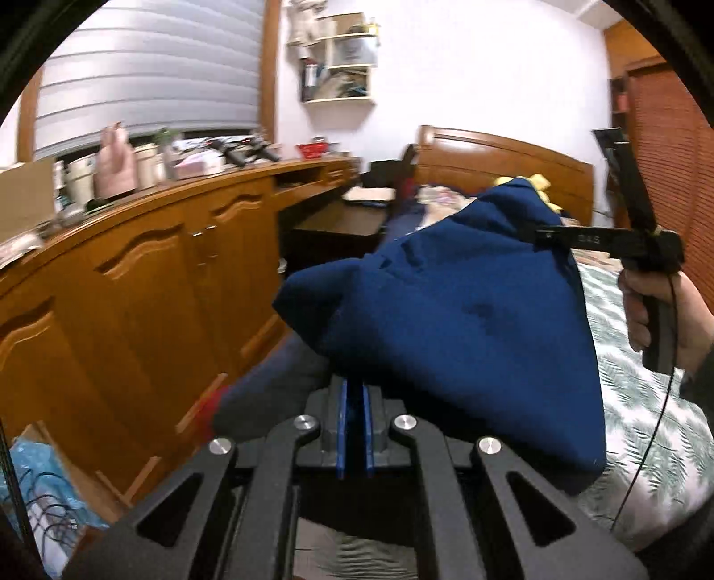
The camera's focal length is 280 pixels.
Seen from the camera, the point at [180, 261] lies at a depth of fifty-seven centimetres.
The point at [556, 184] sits one hundred forty-eight centimetres from the camera.
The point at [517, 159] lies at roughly one hundred fifty-three centimetres from the camera.
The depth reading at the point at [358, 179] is one hundred eighty-four centimetres.
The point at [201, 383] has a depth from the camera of seventy-one centimetres.
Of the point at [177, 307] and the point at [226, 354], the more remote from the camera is the point at [226, 354].
